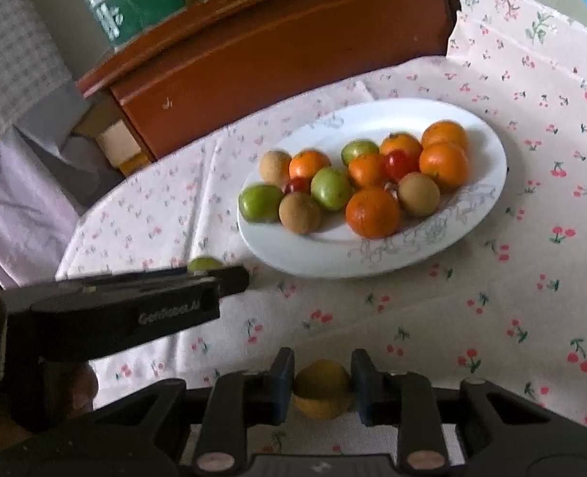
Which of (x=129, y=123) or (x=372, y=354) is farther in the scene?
(x=129, y=123)

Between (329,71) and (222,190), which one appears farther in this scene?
(329,71)

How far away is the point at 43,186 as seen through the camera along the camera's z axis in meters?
0.524

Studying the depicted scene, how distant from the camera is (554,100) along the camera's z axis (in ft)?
0.748

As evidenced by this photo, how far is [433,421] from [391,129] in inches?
10.83

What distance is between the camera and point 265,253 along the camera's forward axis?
0.233m

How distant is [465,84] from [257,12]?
0.239 m

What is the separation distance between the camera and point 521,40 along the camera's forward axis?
24.0 cm

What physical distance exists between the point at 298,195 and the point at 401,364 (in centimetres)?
12.9

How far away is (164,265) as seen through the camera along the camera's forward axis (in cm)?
29.8

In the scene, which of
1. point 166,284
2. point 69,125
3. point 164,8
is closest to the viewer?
point 166,284

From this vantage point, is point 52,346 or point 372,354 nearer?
point 52,346

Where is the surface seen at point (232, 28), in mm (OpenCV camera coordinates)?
(-73, -243, 357)

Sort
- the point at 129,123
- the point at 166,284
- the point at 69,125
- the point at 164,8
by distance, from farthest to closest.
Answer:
the point at 69,125 > the point at 129,123 > the point at 164,8 > the point at 166,284

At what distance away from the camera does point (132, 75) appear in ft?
1.263

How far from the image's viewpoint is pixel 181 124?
0.443 metres

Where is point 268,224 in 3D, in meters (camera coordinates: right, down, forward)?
(-0.018, -0.010, 0.257)

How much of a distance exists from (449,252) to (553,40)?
0.682 feet

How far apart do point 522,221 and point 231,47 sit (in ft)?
1.169

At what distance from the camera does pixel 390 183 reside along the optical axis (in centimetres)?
23.8

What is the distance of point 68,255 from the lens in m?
0.413

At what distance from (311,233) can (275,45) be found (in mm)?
265

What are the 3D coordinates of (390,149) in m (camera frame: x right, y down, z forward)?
(0.067, -0.064, 0.242)
